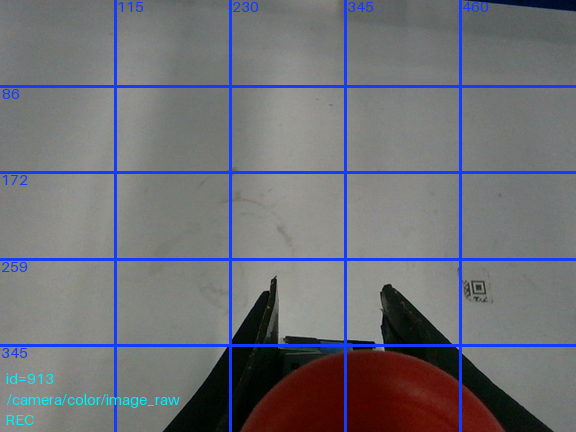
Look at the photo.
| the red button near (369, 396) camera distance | 6 centimetres. |
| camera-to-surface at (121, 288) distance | 19 centimetres. |
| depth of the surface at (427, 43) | 26 centimetres. |
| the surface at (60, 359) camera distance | 17 centimetres. |
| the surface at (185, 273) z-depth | 19 centimetres. |
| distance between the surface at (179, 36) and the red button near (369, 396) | 27 centimetres. |
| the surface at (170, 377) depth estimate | 17 centimetres. |
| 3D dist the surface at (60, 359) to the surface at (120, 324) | 3 centimetres. |
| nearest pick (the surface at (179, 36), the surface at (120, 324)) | The surface at (120, 324). |
